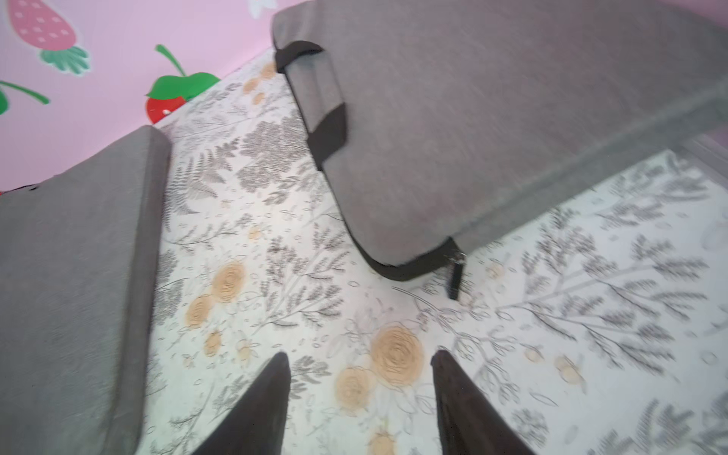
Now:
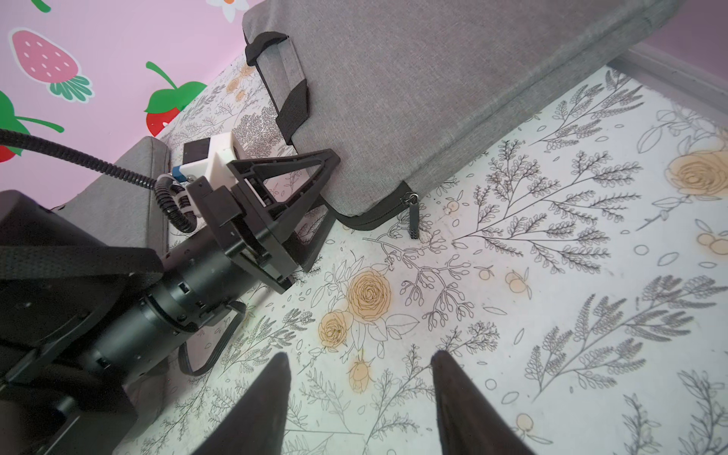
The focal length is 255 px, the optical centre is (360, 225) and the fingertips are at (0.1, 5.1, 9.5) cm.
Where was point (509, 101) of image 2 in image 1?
[572, 171]
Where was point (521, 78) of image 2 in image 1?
[587, 149]
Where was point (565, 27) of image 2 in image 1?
[636, 103]
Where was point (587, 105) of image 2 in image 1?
[646, 186]
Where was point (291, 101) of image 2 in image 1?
[327, 123]
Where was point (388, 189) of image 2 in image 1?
[434, 243]
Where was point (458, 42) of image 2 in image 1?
[518, 96]
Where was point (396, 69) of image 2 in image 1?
[448, 112]
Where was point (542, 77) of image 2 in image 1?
[610, 151]
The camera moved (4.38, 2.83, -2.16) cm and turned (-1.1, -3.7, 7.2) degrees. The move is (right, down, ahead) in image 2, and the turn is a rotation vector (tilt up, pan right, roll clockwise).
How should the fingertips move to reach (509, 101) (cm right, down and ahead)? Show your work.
Match in image 1: (572, 171)
Lens distortion: small
Without the rotation = (572, 171) rotated by (1.1, 3.7, -7.2) degrees = (593, 134)
Disparity in x = 593 - 509 = 84 px
Pixels from centre = 593 - 360 = 233 px
Depth = (focal length × move right - pixels from centre × move ahead) / disparity = (255 × 4.38 - 233 × (-2.16)) / 84 = (1116.9 - (-503.28)) / 84 = 1620.18 / 84 = 19.3 cm
Right of the camera ≈ 11.3 cm
Down from the camera ≈ -8.8 cm
Offset = (right, down, depth) - fingertips = (11.3, -8.8, 19.3) - (0.1, 5.1, 9.5) = (11.2, -13.9, 9.8) cm
Between the fingers? no
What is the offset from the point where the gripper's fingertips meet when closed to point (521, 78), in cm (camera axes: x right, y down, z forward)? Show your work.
Match in image 1: (587, 149)
Lens distortion: small
Without the rotation = (587, 149) rotated by (1.1, 3.7, -7.2) degrees = (607, 108)
Disparity in x = 607 - 521 = 86 px
Pixels from centre = 607 - 360 = 247 px
Depth = (focal length × move right - pixels from centre × move ahead) / disparity = (255 × 4.38 - 247 × (-2.16)) / 86 = (1116.9 - (-533.52)) / 86 = 1650.42 / 86 = 19.2 cm
Right of the camera ≈ 12.1 cm
Down from the camera ≈ -10.3 cm
Offset = (right, down, depth) - fingertips = (12.1, -10.3, 19.2) - (0.1, 5.1, 9.5) = (12.0, -15.4, 9.7) cm
Between the fingers? no
